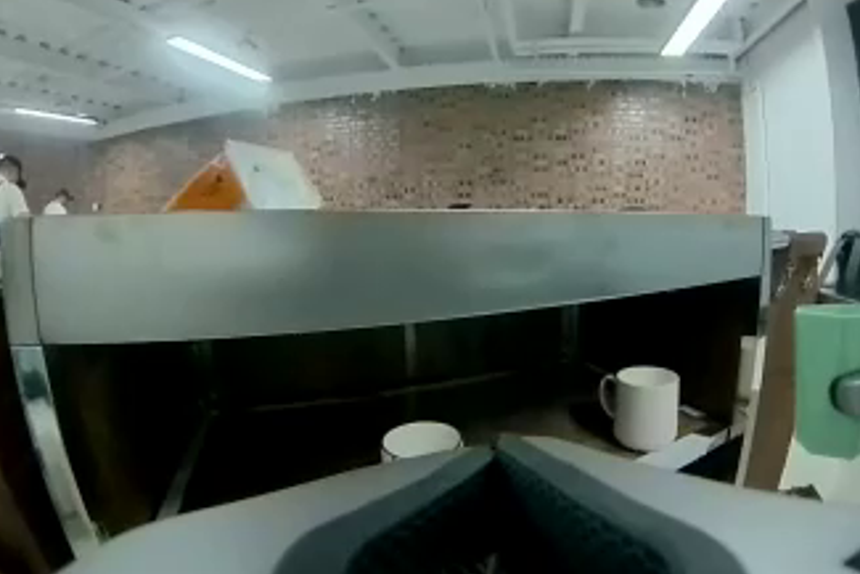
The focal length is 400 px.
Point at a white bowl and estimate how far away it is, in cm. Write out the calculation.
Position in the image: (419, 440)
Edge pixels: (382, 445), (458, 432)
Span in the image = √((458 − 382)² + (445 − 432)²) = 77 px
True span ≈ 7.4 cm
Depth = focal length × true span ÷ span in the image = 400 × 7.4 ÷ 77 = 38.4 cm
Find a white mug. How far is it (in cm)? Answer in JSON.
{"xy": [644, 406], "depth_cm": 46.6}
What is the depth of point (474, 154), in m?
3.820
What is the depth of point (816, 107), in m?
2.273
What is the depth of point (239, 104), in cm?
390.8
